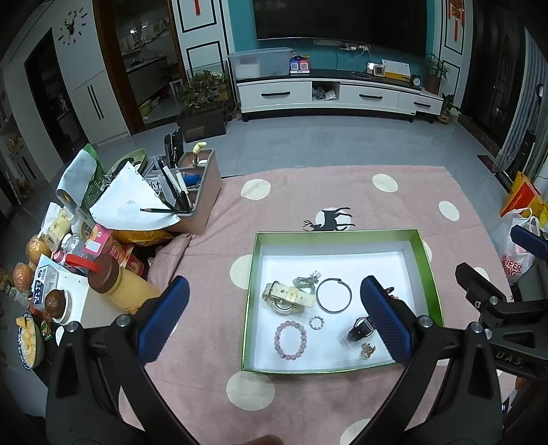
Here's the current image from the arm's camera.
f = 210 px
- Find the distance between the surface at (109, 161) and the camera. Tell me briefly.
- Around 1672 mm.
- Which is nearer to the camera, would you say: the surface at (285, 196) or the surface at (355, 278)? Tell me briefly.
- Should be the surface at (355, 278).
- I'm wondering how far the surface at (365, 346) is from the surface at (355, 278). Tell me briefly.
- I get 121 mm.
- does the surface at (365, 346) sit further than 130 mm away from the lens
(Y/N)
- Y
